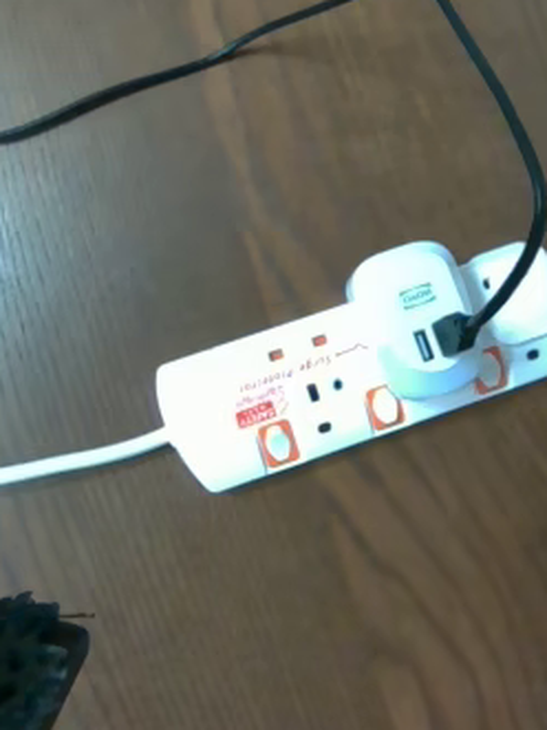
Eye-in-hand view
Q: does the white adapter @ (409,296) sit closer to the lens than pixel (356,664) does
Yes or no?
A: yes
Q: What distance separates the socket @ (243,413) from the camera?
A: 345 mm, roughly.
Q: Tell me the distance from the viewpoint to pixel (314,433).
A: Roughly 351 mm.
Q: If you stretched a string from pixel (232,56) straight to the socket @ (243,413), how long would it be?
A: Roughly 194 mm in a straight line.
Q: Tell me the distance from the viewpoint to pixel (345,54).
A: I'd say 377 mm.
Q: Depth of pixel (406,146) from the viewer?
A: Its depth is about 378 mm.
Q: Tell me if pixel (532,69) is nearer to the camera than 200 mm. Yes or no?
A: no
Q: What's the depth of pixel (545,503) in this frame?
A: Estimated at 377 mm.
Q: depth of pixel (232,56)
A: Estimated at 375 mm.
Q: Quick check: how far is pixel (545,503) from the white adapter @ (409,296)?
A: They're about 136 mm apart.
